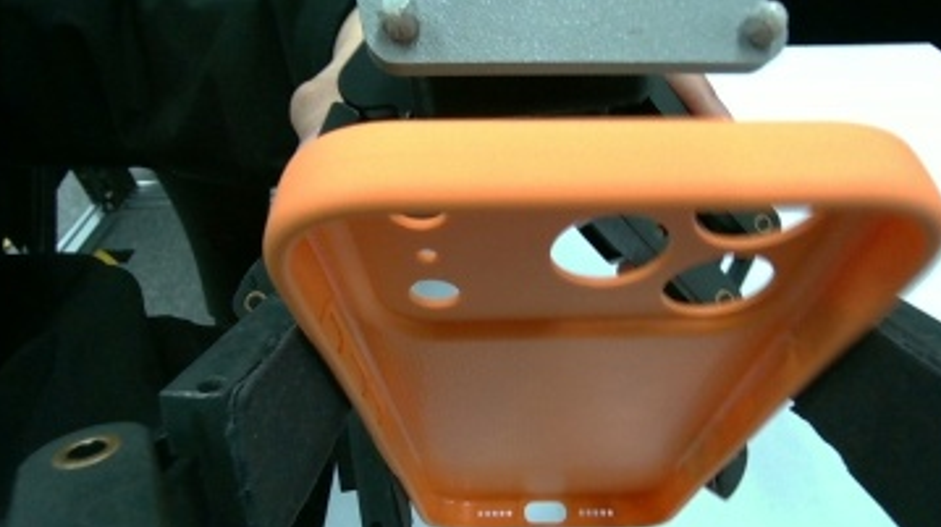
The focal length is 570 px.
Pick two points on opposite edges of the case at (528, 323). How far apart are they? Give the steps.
Physical size ≈ 7.0 cm
Endpoints: (300, 323), (874, 323)
Apparent size = 874 - 300 = 574 px
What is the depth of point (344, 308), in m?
0.074
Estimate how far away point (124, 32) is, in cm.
25.4
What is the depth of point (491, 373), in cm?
9.1
